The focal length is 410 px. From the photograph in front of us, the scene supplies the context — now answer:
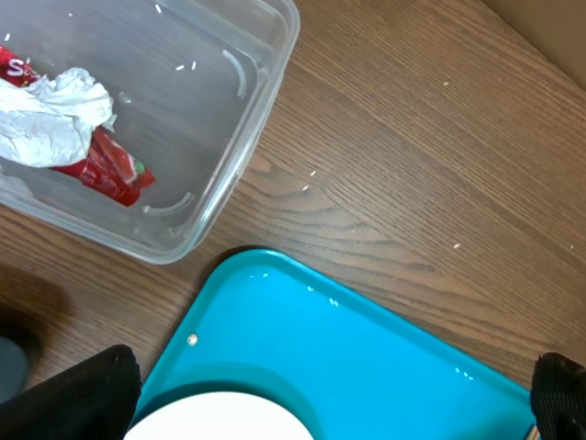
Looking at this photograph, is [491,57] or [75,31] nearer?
[75,31]

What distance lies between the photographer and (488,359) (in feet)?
1.339

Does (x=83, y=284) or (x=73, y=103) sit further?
(x=83, y=284)

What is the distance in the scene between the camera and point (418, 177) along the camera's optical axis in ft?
1.276

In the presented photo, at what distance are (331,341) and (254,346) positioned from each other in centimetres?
6.9

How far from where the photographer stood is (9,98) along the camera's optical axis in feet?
0.910

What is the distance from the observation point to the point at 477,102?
397 mm

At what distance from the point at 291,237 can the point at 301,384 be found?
13.4 centimetres

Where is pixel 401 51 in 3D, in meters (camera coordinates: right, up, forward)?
(0.103, 0.159, 0.382)

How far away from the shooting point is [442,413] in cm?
39.8

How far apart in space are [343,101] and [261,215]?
0.128 m

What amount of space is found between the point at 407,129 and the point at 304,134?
0.100m

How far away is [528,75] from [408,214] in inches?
7.79

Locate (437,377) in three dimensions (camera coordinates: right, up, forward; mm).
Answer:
(144, -156, 396)

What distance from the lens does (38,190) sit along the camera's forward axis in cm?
32.9

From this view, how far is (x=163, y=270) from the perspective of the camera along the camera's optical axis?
35.4cm

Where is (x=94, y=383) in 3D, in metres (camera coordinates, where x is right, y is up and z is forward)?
(-0.038, -0.031, 0.083)

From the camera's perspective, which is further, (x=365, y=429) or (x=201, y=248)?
(x=365, y=429)

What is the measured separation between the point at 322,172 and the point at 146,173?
0.475 feet

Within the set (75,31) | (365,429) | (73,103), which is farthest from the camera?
(365,429)

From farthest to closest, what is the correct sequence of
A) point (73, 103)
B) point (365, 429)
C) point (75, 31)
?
1. point (365, 429)
2. point (75, 31)
3. point (73, 103)

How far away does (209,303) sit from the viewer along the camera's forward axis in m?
0.355

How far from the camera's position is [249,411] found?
355 millimetres
